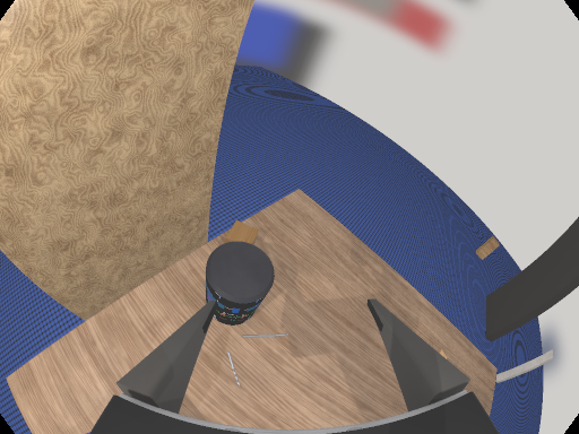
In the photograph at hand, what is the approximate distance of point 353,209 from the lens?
5.890ft

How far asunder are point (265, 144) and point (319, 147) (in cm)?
67.9

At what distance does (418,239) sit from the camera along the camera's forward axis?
187.6cm

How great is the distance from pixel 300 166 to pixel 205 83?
5.044ft

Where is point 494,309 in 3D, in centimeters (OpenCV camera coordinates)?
(216.2, 97.1, 141.2)

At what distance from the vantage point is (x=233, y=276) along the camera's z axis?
209 millimetres

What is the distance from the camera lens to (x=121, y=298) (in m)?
0.230

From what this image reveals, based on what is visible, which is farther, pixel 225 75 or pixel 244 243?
pixel 225 75

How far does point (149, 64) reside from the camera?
0.312 metres

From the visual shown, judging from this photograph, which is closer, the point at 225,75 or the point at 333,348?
the point at 333,348

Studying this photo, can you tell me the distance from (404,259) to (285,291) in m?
1.597

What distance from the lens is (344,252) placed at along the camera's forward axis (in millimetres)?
434

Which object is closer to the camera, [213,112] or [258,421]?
[258,421]

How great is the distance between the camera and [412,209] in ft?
7.266

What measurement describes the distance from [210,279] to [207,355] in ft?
0.416

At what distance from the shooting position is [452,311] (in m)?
1.382

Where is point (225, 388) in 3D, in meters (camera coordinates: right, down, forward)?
(-0.081, 0.218, 0.209)
